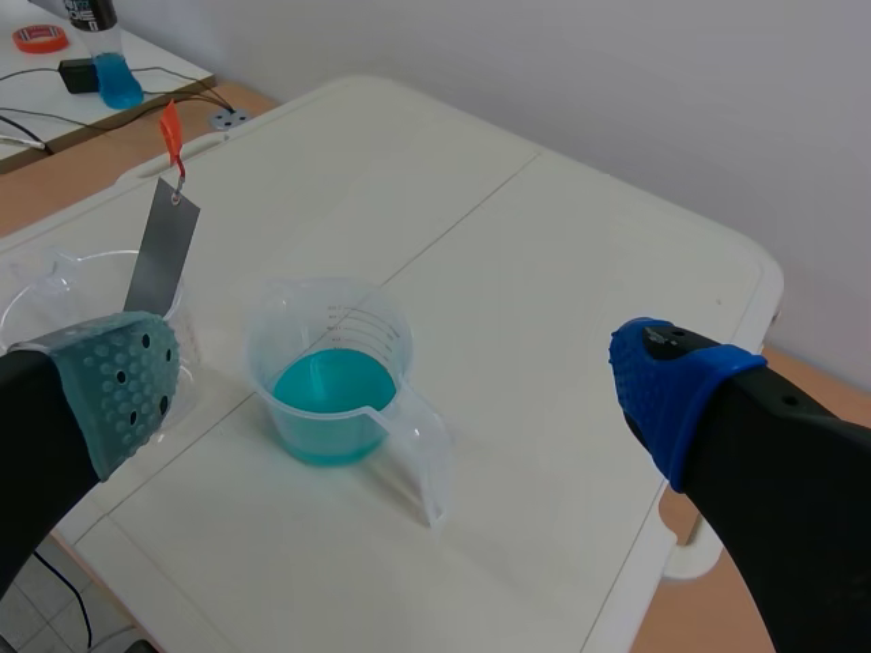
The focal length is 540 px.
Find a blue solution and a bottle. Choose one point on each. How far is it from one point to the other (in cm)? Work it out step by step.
Blue solution: at (119, 87), depth ≈ 93.5 cm
Bottle: at (101, 33), depth ≈ 86.4 cm
Offset in the image plane ≈ 6.0 cm
Depth offset = 93.5 − 86.4 = 7.1 cm
Straight-line distance = √(offset in the image plane² + depth offset²) = √(6.0² + 7.1²) = 9.3 cm
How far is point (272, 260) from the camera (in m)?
0.451
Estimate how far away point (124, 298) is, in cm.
34.7
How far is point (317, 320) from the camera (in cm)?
33.4
